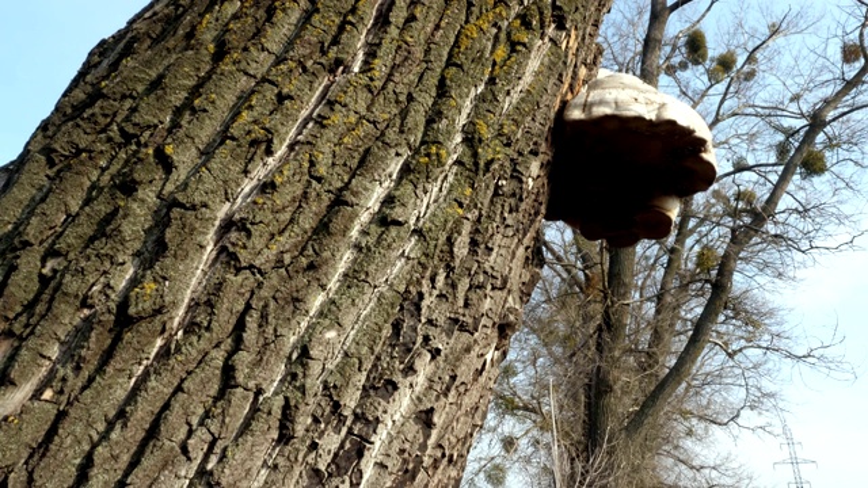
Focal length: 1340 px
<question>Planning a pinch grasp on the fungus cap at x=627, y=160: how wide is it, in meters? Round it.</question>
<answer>approx. 0.21 m</answer>
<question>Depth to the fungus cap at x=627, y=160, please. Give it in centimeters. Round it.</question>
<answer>approx. 176 cm</answer>
